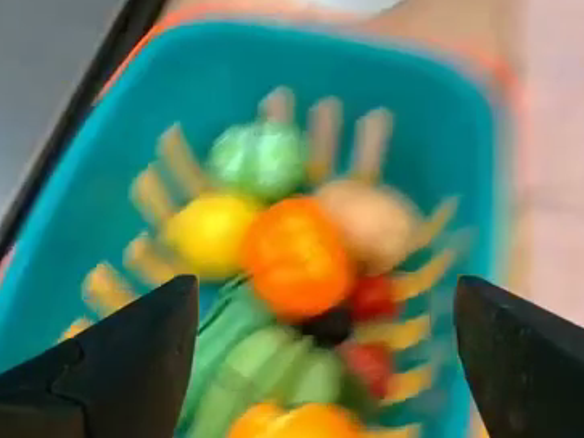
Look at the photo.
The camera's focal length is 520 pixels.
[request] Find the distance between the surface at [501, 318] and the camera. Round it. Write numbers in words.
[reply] Three inches
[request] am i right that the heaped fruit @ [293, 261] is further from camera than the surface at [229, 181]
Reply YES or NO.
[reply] NO
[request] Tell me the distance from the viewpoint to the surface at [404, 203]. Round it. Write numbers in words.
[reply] Eleven inches
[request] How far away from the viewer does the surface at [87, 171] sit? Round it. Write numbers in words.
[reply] Eight inches
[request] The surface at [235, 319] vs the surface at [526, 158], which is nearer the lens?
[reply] The surface at [235, 319]
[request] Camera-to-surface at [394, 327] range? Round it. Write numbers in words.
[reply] Ten inches
